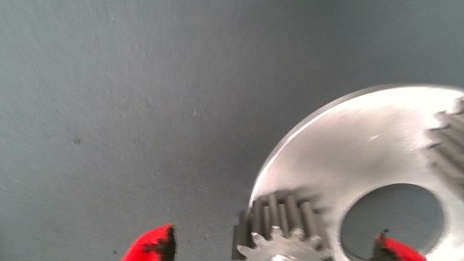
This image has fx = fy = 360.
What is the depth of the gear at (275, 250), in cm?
14.1
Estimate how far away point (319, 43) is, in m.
0.144
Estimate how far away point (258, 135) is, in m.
0.160
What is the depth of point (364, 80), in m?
0.149
